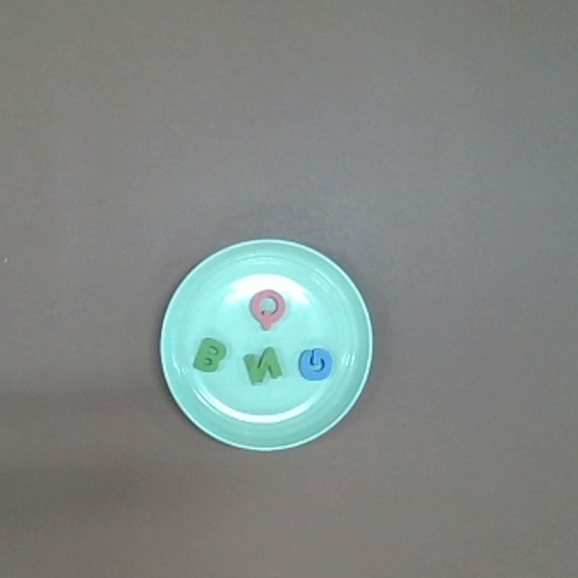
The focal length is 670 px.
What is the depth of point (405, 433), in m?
0.656
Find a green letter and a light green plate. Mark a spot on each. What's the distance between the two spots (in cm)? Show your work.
Green letter: pixel (268, 364), depth ≈ 64.0 cm
Light green plate: pixel (268, 330), depth ≈ 63.7 cm
Difference across the image ≈ 3.3 cm
Depth difference = 64.0 - 63.7 = 0.3 cm
Straight-line distance = √(difference across the image² + depth difference²) = √(3.3² + 0.3²) = 3.3 cm
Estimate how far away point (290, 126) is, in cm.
61.8
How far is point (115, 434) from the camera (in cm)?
65.6
